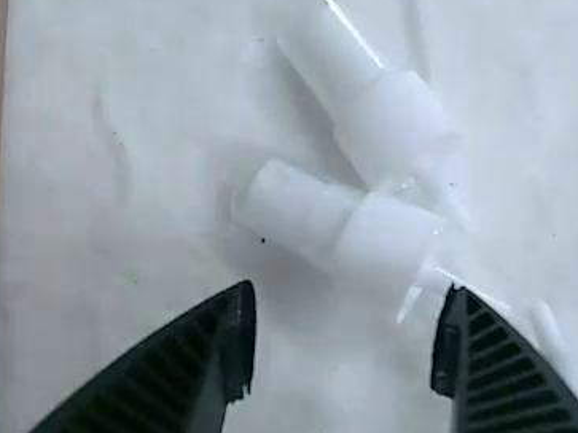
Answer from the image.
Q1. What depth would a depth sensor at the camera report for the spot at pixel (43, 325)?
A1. 16.3 cm

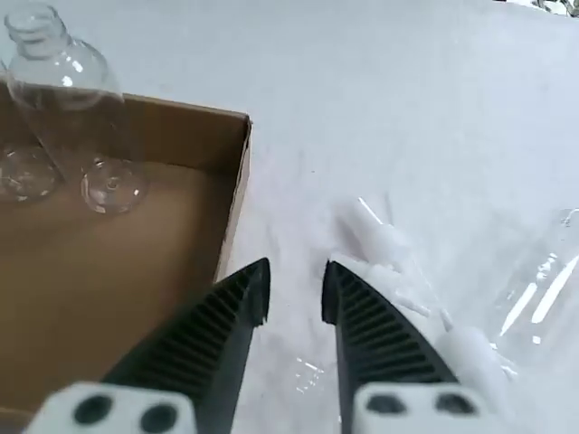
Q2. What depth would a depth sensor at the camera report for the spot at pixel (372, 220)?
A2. 25.6 cm

